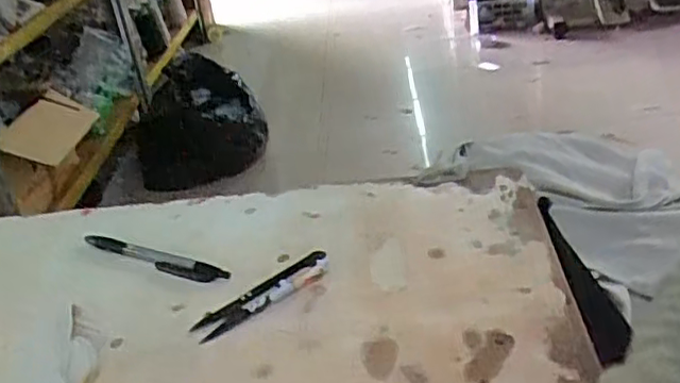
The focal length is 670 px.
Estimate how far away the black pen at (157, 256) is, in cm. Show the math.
Edges: (84, 240), (227, 279)
True span parallel to the image plane ≈ 11.1 cm
Apparent span = √((227 - 84)² + (279 - 240)²) = 148 px
Distance from the camera = focal length · true span / apparent span = 670 · 11.1 / 148 = 50.2 cm
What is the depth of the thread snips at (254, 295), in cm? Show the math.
Edges: (189, 331), (325, 252)
True span parallel to the image plane ≈ 10.7 cm
Apparent span = √((325 - 189)² + (331 - 252)²) = 157 px
Distance from the camera = focal length · true span / apparent span = 670 · 10.7 / 157 = 45.7 cm
